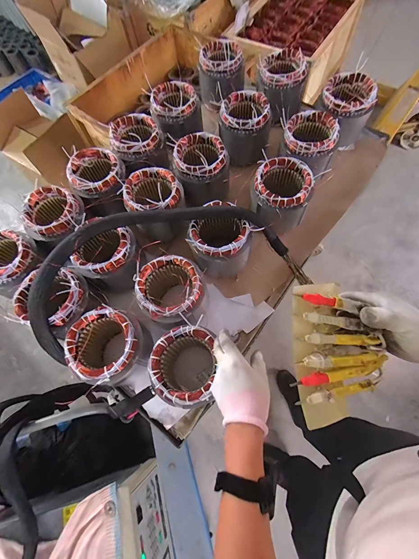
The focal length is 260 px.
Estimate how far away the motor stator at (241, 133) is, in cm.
82.3
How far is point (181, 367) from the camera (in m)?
0.50
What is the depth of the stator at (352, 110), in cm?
79.1
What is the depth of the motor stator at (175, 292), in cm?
61.9
